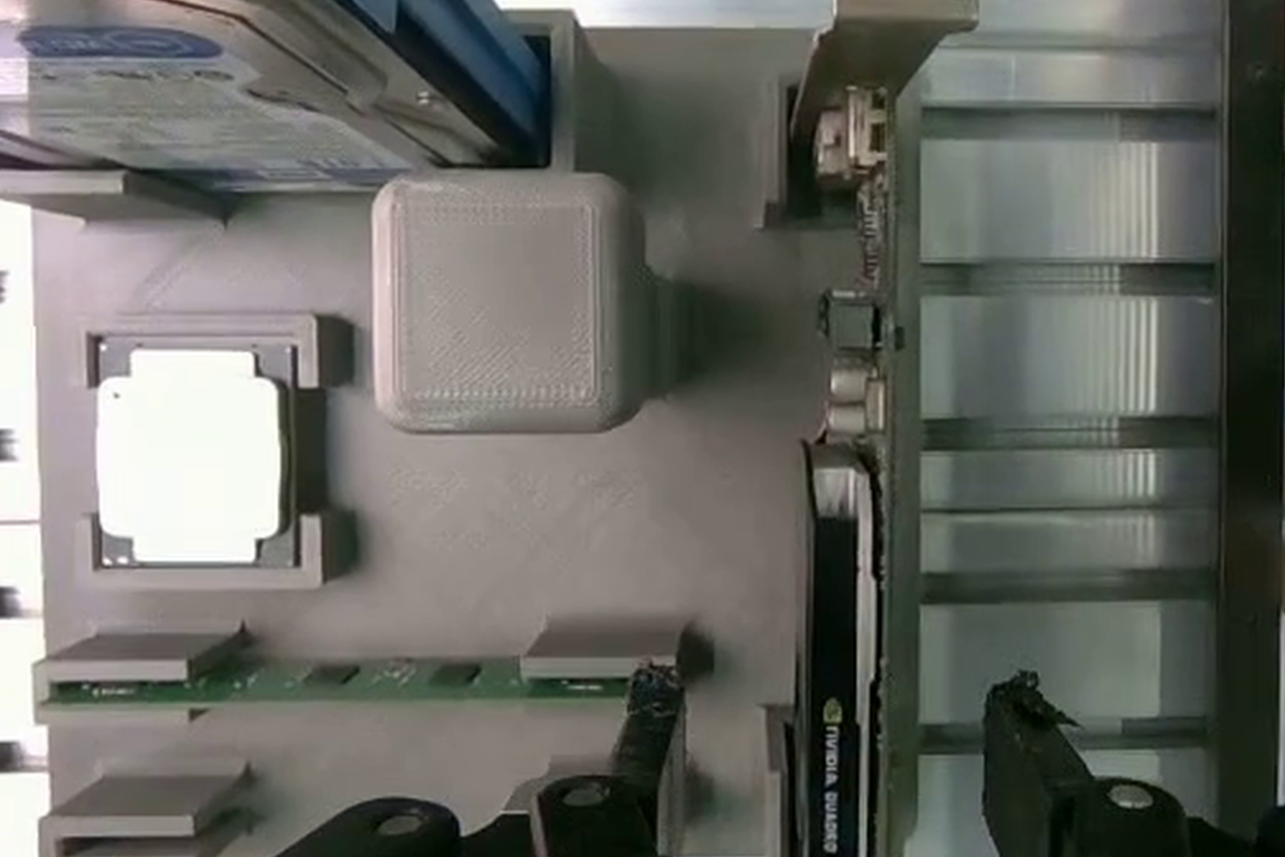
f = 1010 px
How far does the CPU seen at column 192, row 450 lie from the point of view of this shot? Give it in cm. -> 23.1 cm.
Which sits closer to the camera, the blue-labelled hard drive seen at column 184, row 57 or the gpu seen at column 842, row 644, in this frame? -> The blue-labelled hard drive.
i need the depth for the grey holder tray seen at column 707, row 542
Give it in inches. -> 9.9 in.
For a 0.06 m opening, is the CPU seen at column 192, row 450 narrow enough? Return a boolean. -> True
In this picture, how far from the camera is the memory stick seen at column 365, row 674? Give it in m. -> 0.238 m.
